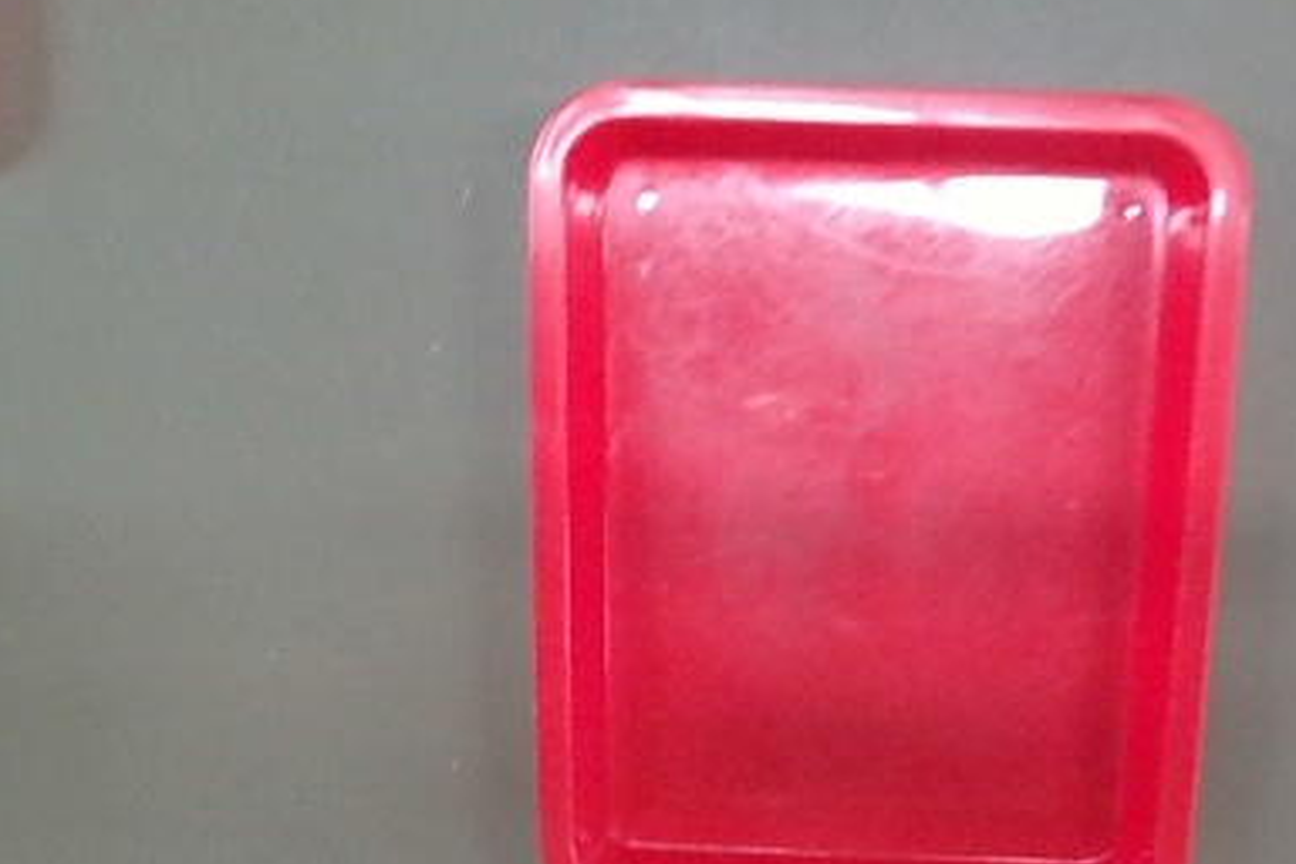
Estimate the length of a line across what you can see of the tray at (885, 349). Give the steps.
Physical size: about 26.4 cm
Edge pixels: (535, 504), (1220, 523)
Size in pixels = sqrt((1220 - 535)^2 + (523 - 504)^2) = 685 px
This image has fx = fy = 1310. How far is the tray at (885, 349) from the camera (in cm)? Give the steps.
Distance from the camera = focal length * physical size / size in pixels = 1310 * 26.4 / 685 = 50.5 cm
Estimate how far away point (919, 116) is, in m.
0.48
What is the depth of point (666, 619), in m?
0.54
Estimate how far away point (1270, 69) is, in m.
0.49
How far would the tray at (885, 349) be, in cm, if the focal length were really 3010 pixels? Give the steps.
Distance from the camera = focal length * physical size / size in pixels = 3010 * 26.4 / 685 = 116.0 cm
